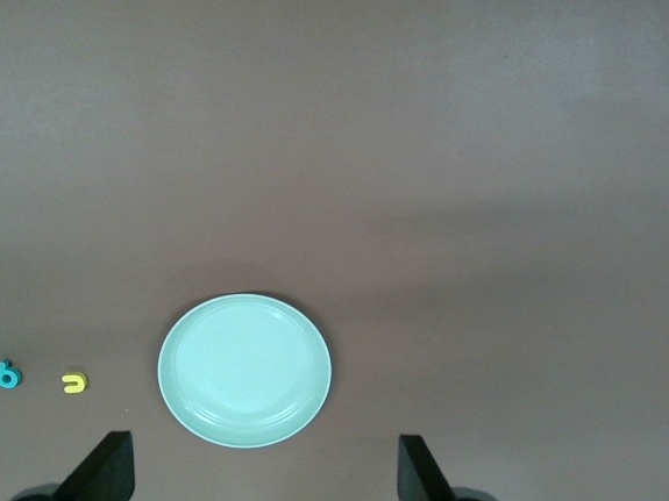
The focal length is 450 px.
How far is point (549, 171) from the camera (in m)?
0.494
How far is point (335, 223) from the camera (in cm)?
49.7
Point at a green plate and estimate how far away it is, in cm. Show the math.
Position in the image: (244, 369)
Edges: (157, 370), (332, 370)
Apparent span = 332 − 157 = 175 px
True span ≈ 19.9 cm
Distance = focal length × true span / apparent span = 450 × 19.9 / 175 = 51.2 cm
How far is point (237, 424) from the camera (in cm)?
55.0
